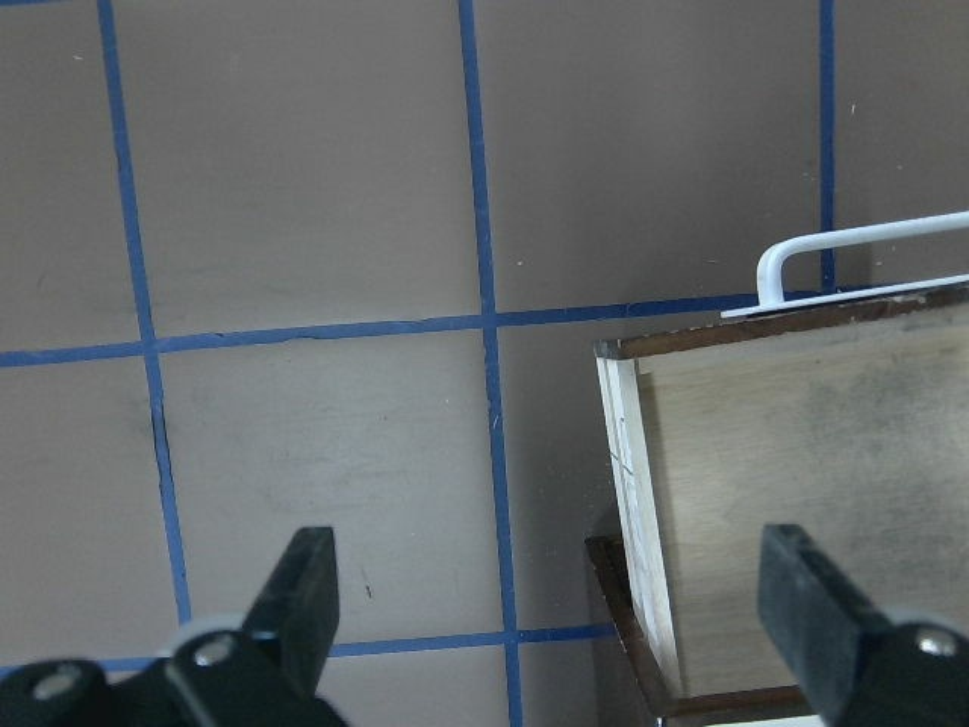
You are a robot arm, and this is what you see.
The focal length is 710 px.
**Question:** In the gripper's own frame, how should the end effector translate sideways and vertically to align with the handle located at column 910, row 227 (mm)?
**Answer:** It's 191 mm to the right and 64 mm up in the gripper's frame.

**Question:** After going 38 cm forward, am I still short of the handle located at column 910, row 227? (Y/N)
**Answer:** N.

